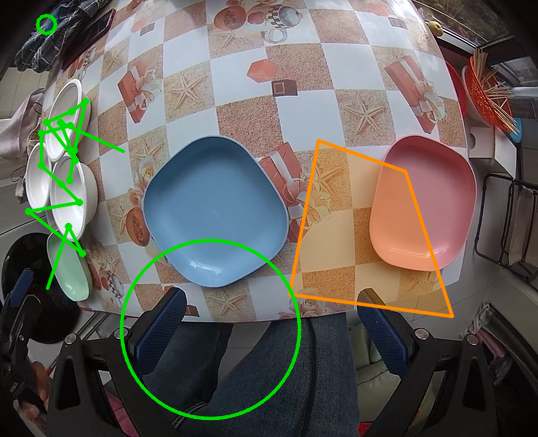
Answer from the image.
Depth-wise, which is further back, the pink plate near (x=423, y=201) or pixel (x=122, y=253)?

pixel (x=122, y=253)

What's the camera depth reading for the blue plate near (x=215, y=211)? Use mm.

218 mm

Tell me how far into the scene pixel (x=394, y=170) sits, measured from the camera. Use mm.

188 mm

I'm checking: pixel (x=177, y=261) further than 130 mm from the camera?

yep

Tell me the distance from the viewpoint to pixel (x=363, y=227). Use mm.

211 mm

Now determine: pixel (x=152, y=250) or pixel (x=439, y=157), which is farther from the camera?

pixel (x=152, y=250)

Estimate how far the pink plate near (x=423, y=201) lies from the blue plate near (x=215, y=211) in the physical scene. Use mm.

238 mm

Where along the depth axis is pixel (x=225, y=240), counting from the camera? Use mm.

225 mm

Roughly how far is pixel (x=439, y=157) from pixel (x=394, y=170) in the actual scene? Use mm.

63 mm

